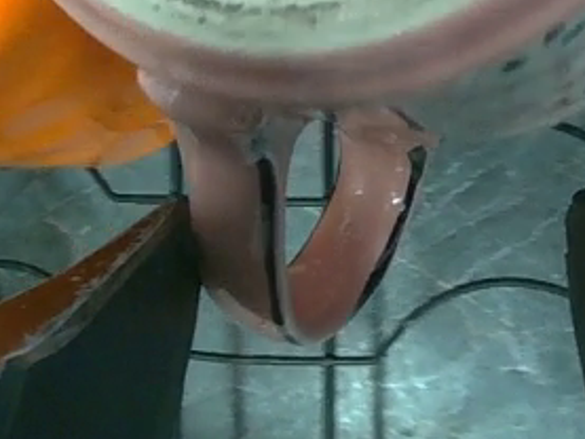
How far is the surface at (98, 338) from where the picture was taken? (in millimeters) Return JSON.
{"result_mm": 100}
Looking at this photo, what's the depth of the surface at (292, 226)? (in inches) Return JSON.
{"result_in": 9.1}
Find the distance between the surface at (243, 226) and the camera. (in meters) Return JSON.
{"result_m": 0.130}
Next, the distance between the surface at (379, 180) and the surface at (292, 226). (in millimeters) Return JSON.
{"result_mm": 105}
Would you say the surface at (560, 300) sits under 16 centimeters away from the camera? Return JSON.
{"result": false}
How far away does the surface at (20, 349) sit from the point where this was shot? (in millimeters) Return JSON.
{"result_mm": 90}
